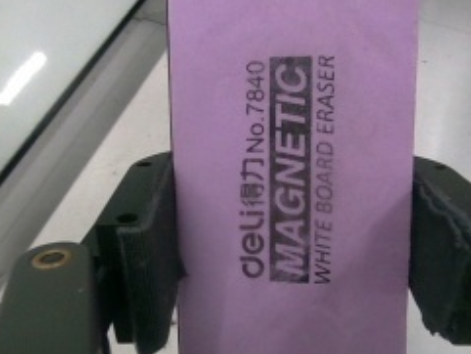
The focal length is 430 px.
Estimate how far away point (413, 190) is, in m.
0.09
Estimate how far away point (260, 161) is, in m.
0.09
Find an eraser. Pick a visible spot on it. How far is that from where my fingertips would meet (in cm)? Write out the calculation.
Where the fingertips would meet: pixel (278, 208), depth ≈ 10.8 cm
Eraser: pixel (292, 61), depth ≈ 8.5 cm
Ahead = object depth - fingertip depth = 8.5 - 10.8 = -2.3 cm
Right of the fingertips ≈ 0.2 cm
Down from the fingertips ≈ -2.9 cm
Straight-line distance = √(ahead² + right² + down²) = √((-2.3)² + 0.2² + (-2.9)²) = 3.7 cm
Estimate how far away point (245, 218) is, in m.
0.09
